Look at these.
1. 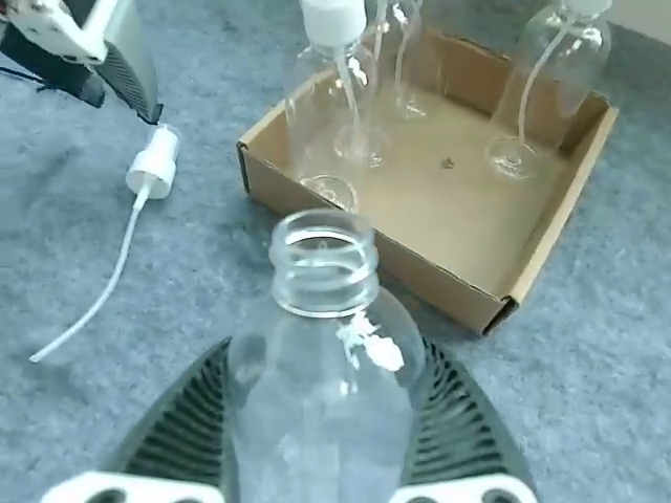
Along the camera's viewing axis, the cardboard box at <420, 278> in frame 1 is 0.221m out.
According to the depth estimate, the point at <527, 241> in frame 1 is 0.262m from the camera.
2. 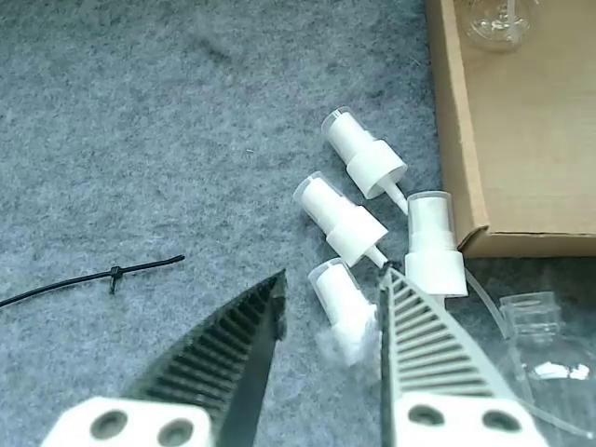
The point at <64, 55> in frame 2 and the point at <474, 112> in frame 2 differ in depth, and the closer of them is the point at <474, 112> in frame 2.
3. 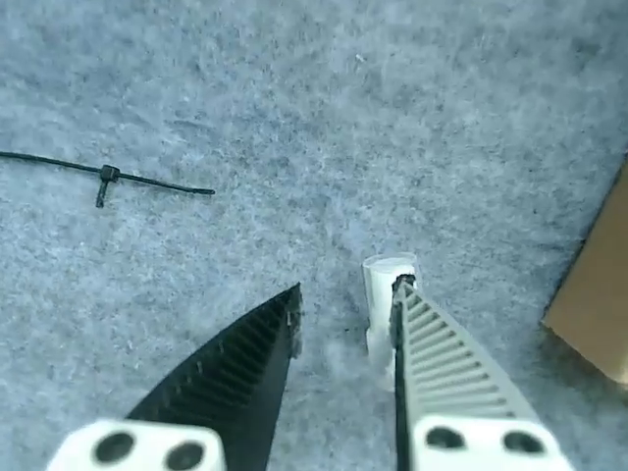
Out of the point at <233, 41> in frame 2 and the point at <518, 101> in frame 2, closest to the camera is the point at <518, 101> in frame 2.
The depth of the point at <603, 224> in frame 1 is 0.274m.
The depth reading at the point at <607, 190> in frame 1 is 0.289m.
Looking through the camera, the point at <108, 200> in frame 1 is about 0.259m away.
